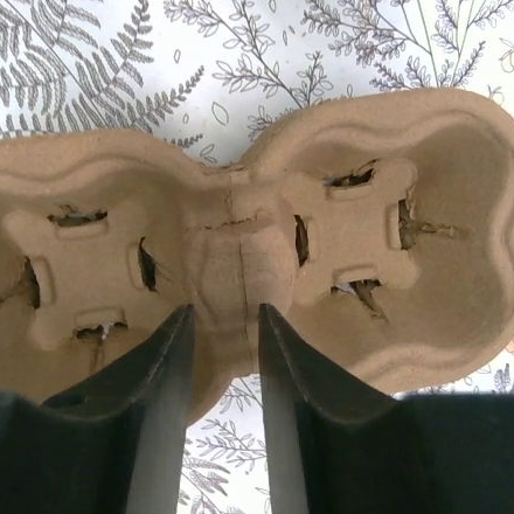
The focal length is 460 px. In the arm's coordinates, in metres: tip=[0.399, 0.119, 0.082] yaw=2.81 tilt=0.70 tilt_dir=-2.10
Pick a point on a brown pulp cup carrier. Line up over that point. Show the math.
Brown pulp cup carrier: pixel (377, 216)
Where the gripper would land: (223, 311)
Error right in the picture ~ 0.065 m
Error up in the picture ~ 0.029 m
Picture right, in the arm's axes = (cos(yaw), sin(yaw)) = (cos(2.81), sin(2.81)) = (-0.946, 0.326)
Picture up, in the arm's axes = (-sin(yaw), cos(yaw)) = (-0.326, -0.946)
Move = error right * picture right + error up * picture up = 0.065 * (-0.946, 0.326) + 0.029 * (-0.326, -0.946) = (-0.071, -0.006) m
Goal = tip + move = (0.399, 0.119) + (-0.071, -0.006) = (0.328, 0.113) m
Length of the move = sqrt((-0.071)**2 + (-0.006)**2) = 0.071 m
Lined up before moving (within 0.02 m)? 0.071 >= 0.02, so no
